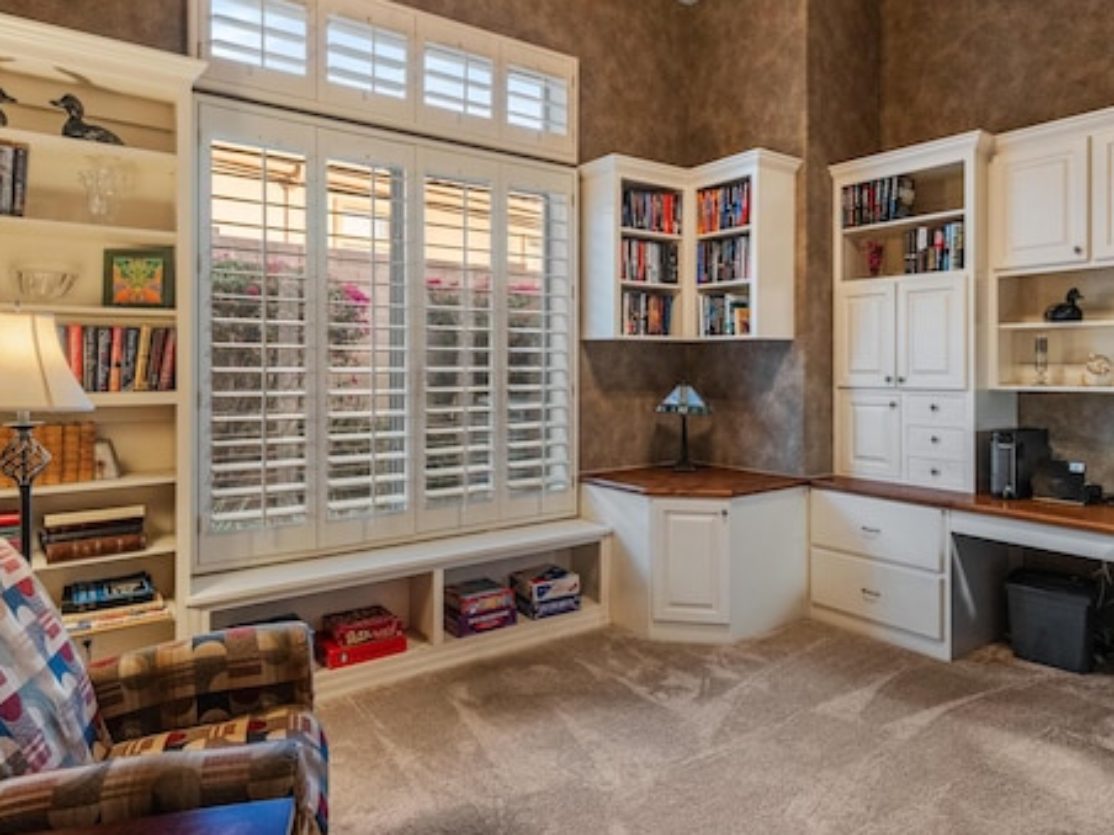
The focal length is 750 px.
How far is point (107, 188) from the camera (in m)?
2.613
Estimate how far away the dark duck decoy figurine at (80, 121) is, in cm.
252.9
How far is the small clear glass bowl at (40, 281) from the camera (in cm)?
244.3
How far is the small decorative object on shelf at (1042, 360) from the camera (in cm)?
353.7
